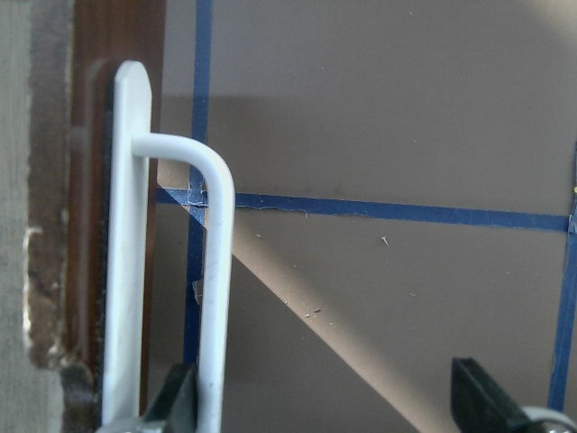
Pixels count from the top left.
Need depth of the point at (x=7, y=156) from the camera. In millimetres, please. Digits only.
159

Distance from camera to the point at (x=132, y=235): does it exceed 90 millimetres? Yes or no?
yes

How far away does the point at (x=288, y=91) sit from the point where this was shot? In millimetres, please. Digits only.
262

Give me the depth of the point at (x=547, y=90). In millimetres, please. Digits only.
252

